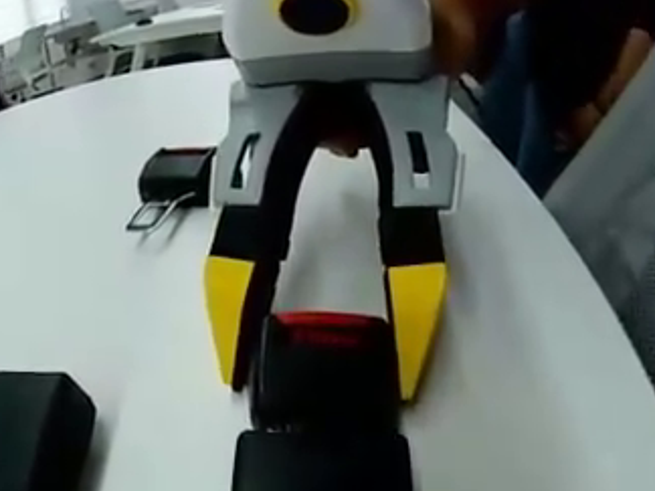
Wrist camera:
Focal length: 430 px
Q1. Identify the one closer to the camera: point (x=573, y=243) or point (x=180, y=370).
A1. Point (x=180, y=370)

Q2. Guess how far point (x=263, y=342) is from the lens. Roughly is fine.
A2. 14 centimetres

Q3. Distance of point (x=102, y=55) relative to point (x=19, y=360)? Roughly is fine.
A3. 426 centimetres

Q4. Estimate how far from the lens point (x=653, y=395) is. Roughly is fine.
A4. 16 centimetres

